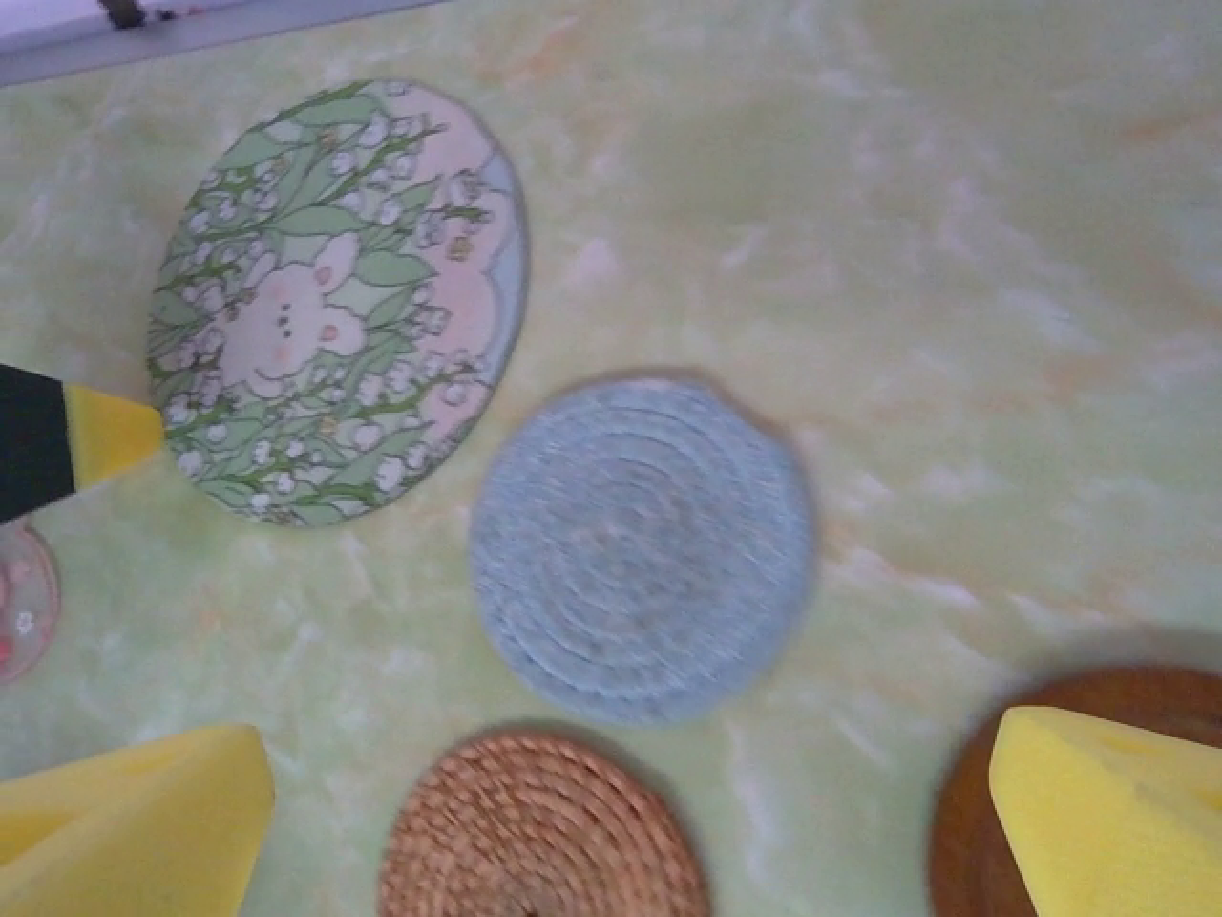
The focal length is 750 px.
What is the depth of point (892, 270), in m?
0.220
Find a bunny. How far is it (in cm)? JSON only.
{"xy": [273, 335], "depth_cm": 29.5}
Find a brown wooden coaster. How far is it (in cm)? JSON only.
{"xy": [1159, 698], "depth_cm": 17.2}
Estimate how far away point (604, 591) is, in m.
0.227
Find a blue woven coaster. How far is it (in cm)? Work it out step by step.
Position in the image: (642, 530)
Edge pixels: (643, 379), (643, 723)
Span in the image = 723 - 379 = 344 px
Real span ~ 10.3 cm
Distance = focal length * real span / span in the image = 750 * 10.3 / 344 = 22.5 cm
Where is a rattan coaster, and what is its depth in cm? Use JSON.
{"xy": [524, 826], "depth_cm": 22.3}
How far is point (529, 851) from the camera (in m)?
0.220
